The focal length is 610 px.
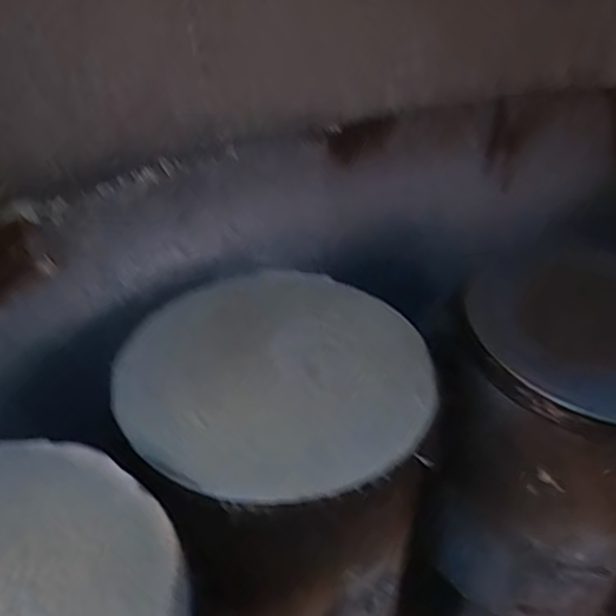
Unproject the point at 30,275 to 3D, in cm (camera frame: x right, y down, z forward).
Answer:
(-35.3, -4.1, 78.0)

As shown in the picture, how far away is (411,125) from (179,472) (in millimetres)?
772

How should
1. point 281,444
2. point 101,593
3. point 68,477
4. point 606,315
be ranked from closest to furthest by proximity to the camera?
1. point 101,593
2. point 68,477
3. point 281,444
4. point 606,315

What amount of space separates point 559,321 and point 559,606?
489 millimetres

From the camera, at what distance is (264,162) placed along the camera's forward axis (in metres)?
1.02

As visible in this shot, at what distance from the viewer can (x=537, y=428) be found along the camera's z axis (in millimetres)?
750

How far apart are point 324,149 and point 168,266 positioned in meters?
0.34

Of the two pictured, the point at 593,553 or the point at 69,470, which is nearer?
the point at 69,470

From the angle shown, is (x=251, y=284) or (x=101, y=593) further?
(x=251, y=284)

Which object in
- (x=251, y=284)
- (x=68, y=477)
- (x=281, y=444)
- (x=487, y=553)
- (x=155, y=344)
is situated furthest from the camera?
(x=487, y=553)

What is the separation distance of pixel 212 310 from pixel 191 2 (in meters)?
0.50

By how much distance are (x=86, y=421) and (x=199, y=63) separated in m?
0.59

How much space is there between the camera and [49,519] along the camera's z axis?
53.6 cm

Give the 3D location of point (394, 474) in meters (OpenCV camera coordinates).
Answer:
(0.091, 0.175, 0.643)

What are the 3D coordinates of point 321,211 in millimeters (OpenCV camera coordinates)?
(24, -172, 1087)

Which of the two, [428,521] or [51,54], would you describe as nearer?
[51,54]

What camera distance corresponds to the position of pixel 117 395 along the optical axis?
0.68 metres

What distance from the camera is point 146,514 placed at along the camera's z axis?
552 millimetres

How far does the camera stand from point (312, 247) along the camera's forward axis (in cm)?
110.5

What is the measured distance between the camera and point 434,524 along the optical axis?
98.4 cm

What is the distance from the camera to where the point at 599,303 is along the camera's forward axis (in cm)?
106.0

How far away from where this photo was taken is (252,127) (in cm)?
103.8

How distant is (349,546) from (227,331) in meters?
0.28
